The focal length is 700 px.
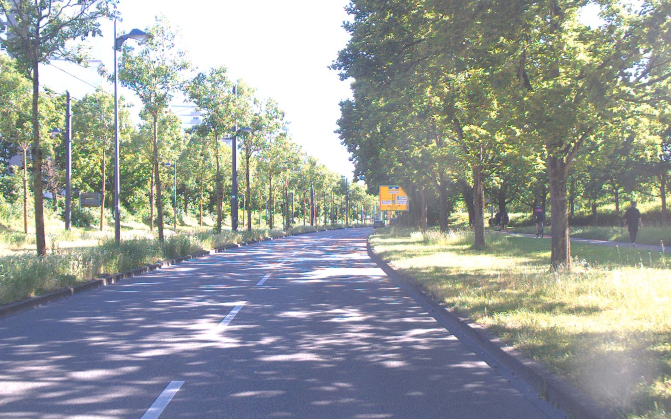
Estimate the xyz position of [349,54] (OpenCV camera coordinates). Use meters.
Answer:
(0.38, -4.05, 19.13)

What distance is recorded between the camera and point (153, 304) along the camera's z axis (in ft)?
38.7

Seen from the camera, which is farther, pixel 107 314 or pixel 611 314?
pixel 107 314

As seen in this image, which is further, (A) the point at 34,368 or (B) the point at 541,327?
(B) the point at 541,327

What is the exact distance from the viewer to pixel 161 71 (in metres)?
24.0

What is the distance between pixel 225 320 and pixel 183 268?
10.1 m

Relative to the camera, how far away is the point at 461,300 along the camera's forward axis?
36.4 feet

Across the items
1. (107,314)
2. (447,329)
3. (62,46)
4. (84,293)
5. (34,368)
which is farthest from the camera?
(62,46)

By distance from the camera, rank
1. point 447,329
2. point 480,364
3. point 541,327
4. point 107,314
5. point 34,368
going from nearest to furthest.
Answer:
point 34,368
point 480,364
point 541,327
point 447,329
point 107,314

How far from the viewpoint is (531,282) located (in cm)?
1316

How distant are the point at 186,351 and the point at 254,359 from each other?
86 centimetres

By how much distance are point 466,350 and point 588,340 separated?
1308mm

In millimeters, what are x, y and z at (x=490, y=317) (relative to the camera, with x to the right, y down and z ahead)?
(2036, 1354, 9227)

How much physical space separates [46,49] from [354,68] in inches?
304

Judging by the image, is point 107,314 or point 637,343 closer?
point 637,343

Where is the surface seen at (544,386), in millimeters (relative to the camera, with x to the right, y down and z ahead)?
(1840, 1487, 6195)

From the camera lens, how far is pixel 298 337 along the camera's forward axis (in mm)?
8794

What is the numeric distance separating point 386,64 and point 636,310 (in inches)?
423

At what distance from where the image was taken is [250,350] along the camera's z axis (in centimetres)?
791

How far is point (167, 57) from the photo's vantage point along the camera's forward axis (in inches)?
959

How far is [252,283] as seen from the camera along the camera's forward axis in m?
15.6

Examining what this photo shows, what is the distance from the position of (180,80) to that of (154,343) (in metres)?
18.6

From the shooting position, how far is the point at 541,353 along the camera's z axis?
704 cm
